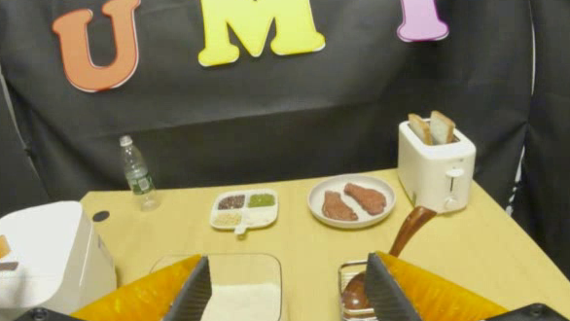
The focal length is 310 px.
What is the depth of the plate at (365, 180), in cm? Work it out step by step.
Actual size ~ 19.8 cm
Edges: (308, 201), (395, 201)
Size in the image = 395 - 308 = 87 px
Depth = focal length * actual size / size in the image = 310 * 19.8 / 87 = 70.6 cm
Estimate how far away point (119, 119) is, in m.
0.833
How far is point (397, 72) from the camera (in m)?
0.810
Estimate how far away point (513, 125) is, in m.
0.849
